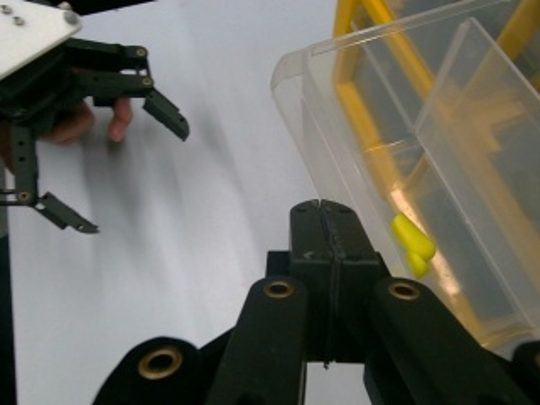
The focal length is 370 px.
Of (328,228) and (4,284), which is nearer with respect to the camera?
(328,228)

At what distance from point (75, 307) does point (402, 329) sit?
0.292m

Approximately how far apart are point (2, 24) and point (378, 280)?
0.706 feet

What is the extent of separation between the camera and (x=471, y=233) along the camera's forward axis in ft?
0.683

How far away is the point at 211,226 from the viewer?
1.025 feet

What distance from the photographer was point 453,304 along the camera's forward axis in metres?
0.254

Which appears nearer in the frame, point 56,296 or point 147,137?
point 56,296

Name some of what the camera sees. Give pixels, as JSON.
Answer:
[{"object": "drawer", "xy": [464, 127]}]

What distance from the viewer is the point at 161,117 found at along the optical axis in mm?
278

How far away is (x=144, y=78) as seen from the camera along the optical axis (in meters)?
0.267

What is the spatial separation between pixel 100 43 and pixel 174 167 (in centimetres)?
11.7

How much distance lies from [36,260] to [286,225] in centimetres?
20.7

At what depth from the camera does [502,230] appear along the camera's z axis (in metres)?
0.187

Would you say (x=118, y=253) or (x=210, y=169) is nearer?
(x=118, y=253)

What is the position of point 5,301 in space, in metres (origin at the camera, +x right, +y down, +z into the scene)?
(-0.241, 0.090, 0.341)

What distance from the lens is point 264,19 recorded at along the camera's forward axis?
1.352 ft

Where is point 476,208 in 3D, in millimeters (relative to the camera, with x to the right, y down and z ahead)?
(115, 3, 199)

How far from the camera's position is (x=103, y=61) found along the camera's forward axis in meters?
0.263
